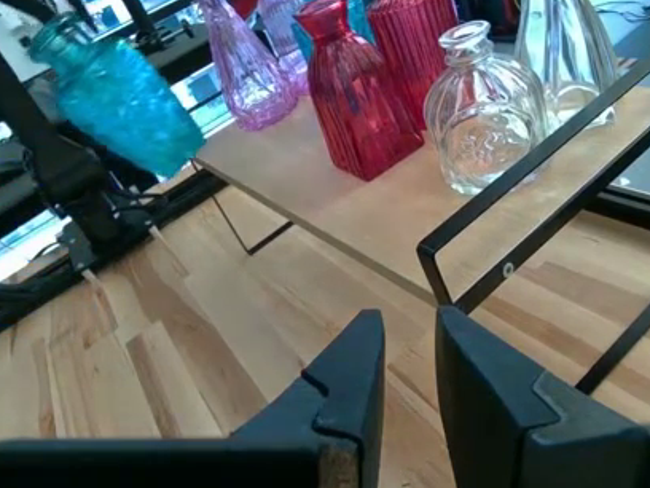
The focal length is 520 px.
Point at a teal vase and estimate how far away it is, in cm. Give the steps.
Position in the image: (120, 104)
Endpoints: (86, 132), (144, 58)
Size in pixels = sqrt((144 - 86)**2 + (132 - 58)**2) = 94 px
Physical size ~ 6.8 cm
Depth = focal length * physical size / size in pixels = 520 * 6.8 / 94 = 37.6 cm
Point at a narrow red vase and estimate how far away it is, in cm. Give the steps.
Position in the image: (368, 126)
Endpoints: (304, 7), (388, 168)
Size in pixels = sqrt((388 - 304)**2 + (168 - 7)**2) = 182 px
Physical size ~ 11.3 cm
Depth = focal length * physical size / size in pixels = 520 * 11.3 / 182 = 32.3 cm
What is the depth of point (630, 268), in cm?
40.4
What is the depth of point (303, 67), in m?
0.521
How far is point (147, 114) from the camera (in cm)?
37.1
